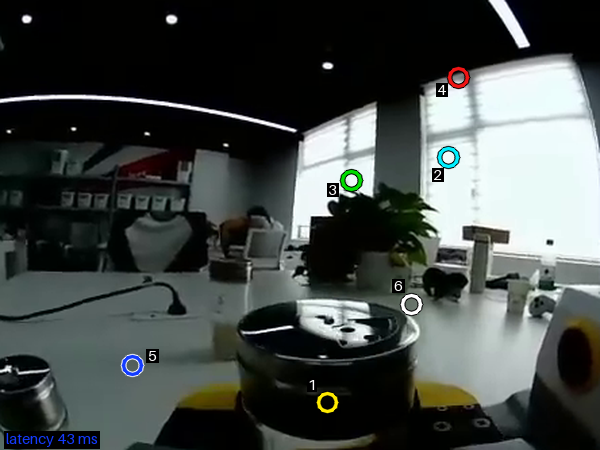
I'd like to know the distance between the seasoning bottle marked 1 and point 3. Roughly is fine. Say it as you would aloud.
three hundred fifty-three centimetres

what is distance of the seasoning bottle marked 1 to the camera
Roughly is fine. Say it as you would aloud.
seven centimetres

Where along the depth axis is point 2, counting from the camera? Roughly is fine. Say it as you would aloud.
two hundred forty centimetres

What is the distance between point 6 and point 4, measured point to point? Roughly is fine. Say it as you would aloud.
two hundred sixty-six centimetres

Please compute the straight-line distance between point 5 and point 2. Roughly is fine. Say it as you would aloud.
two hundred seventy-nine centimetres

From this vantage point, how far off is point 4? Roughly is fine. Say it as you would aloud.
two hundred twenty-five centimetres

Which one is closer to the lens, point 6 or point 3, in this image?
point 6

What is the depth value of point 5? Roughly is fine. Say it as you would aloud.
twenty-six centimetres

